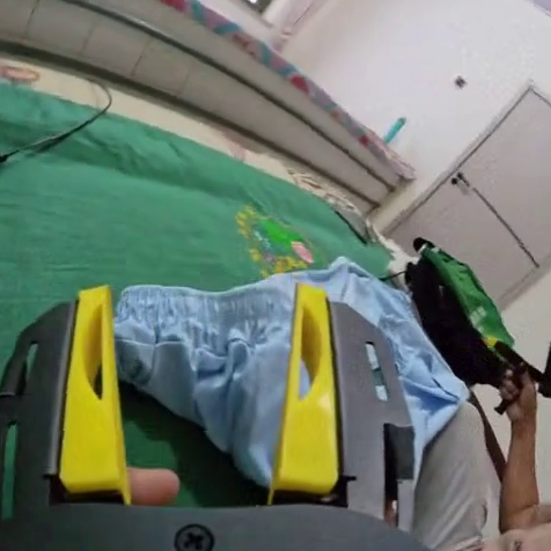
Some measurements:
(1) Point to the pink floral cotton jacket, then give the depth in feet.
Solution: I'd need a view that shows the pink floral cotton jacket, and this one doesn't.
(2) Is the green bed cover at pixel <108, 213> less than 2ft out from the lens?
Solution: Yes
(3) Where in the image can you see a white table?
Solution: I don't see any white table in this image.
